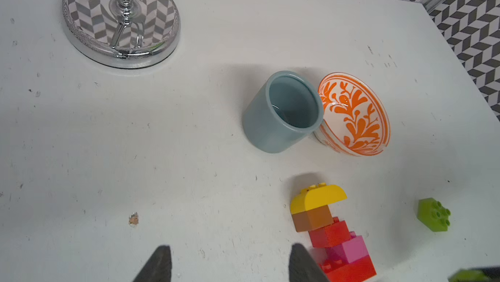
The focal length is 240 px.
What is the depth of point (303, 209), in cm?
28.4
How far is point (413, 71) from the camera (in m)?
0.52
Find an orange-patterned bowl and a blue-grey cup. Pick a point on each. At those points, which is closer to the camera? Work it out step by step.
Orange-patterned bowl: pixel (353, 130), depth ≈ 36.6 cm
Blue-grey cup: pixel (282, 126), depth ≈ 26.3 cm
Comparison: 26.3 < 36.6
Answer: blue-grey cup
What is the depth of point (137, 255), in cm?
23.2
